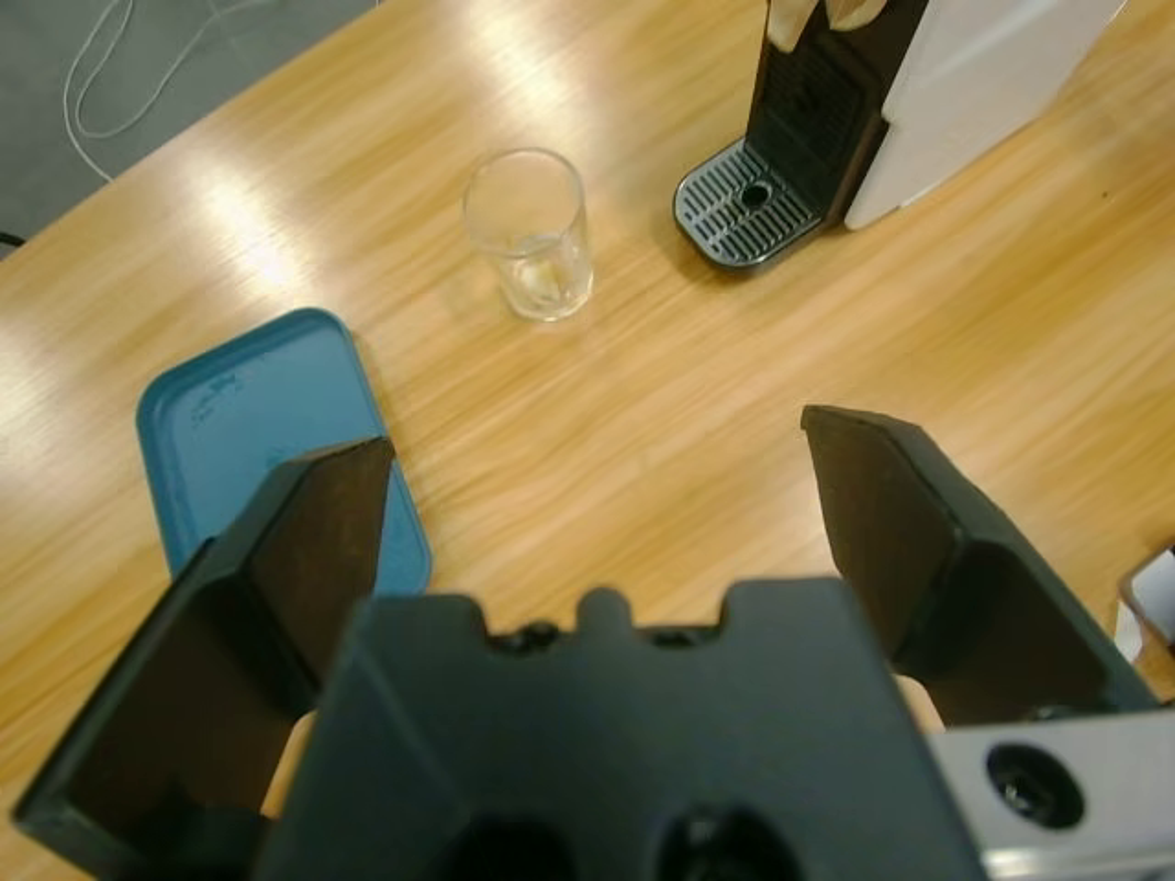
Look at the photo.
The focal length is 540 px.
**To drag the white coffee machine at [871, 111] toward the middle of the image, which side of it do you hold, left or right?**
Left

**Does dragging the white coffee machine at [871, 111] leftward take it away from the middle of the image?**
No

